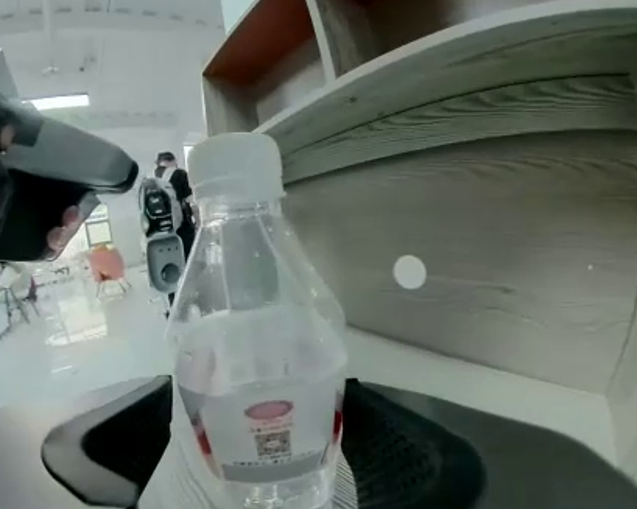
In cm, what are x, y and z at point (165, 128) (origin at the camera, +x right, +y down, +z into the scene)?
(-245.7, -222.1, 315.1)

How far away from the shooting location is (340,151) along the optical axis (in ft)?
1.235

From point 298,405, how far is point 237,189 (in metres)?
0.078

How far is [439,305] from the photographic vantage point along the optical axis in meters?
0.331

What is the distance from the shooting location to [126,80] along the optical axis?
5.886 feet

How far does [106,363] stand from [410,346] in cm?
215.4

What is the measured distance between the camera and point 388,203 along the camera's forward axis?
35.6 cm

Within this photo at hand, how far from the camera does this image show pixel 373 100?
0.253 m

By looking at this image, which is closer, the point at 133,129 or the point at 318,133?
the point at 318,133

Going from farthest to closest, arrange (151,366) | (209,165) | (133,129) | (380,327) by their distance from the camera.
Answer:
(133,129) > (151,366) > (380,327) > (209,165)

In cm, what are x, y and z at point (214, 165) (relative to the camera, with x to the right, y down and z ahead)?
(-3.6, -3.2, 7.5)

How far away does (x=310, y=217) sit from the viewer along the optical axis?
462mm

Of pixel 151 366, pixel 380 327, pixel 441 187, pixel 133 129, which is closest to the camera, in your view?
pixel 441 187

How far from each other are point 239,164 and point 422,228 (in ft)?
1.005

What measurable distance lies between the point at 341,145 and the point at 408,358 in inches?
13.29

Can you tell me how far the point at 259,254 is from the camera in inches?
3.07

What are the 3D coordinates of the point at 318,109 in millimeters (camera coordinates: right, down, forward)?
(7, -174, 264)

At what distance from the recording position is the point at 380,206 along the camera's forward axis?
0.365 m

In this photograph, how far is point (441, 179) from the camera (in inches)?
11.82

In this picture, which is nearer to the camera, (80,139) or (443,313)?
(80,139)

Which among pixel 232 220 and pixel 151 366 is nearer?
pixel 232 220

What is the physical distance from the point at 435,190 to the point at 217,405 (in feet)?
1.099

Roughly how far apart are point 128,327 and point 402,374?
9.068 ft
